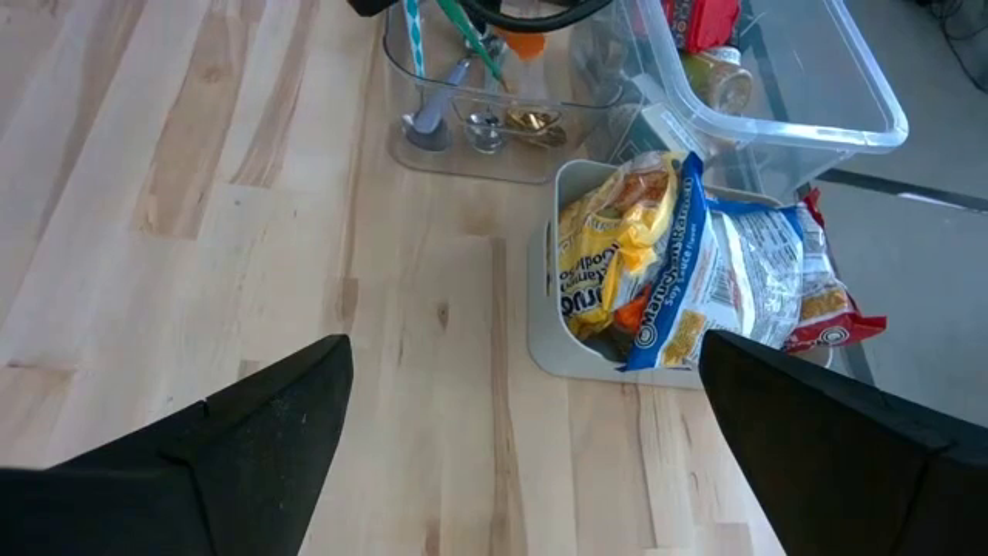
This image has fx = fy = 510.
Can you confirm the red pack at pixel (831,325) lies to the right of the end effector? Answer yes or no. Yes.
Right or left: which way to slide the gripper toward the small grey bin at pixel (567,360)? right
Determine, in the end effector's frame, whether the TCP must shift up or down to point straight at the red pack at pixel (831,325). down
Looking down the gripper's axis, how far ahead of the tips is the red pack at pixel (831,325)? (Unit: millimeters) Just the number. 190
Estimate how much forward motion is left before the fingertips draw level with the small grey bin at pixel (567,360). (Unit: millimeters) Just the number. 195
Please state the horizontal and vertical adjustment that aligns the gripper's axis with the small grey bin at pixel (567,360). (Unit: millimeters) right: 39 and down: 113
